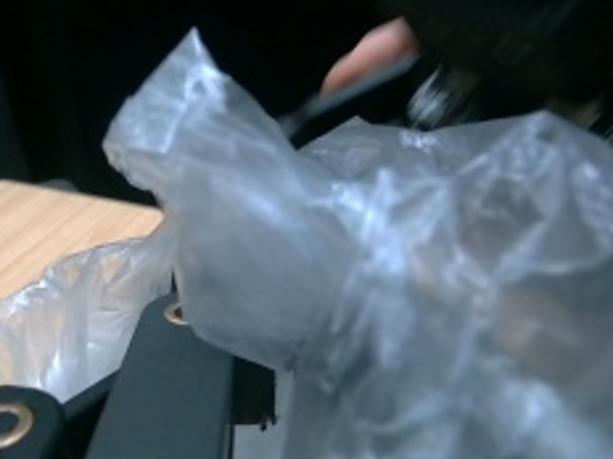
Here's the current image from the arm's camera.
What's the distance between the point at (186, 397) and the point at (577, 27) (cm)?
approx. 10.4 cm
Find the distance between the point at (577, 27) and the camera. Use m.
approx. 0.120 m
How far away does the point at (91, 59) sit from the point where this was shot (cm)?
approx. 124.2 cm
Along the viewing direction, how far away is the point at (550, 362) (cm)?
approx. 7.3 cm
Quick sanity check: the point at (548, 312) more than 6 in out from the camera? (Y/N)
N
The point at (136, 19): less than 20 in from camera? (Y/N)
N
